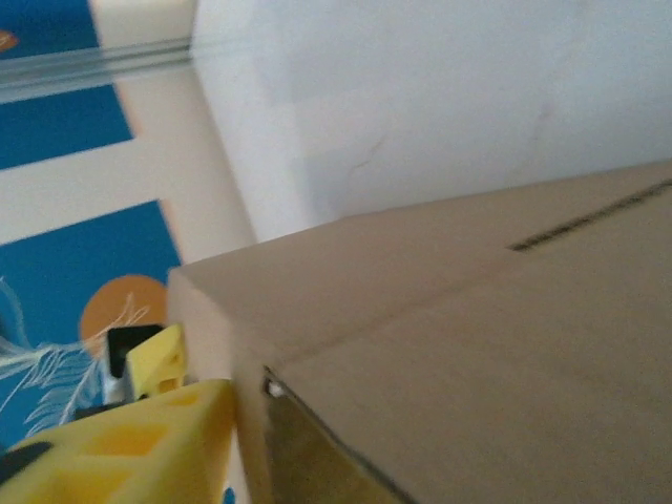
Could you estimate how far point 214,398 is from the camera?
approx. 3.2 inches
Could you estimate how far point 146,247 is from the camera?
approx. 28.0 inches
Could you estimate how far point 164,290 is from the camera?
approx. 28.4 inches
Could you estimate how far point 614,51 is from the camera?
approx. 5.7 inches
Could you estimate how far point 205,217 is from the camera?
approx. 29.5 inches
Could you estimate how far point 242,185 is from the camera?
approx. 27.5 inches
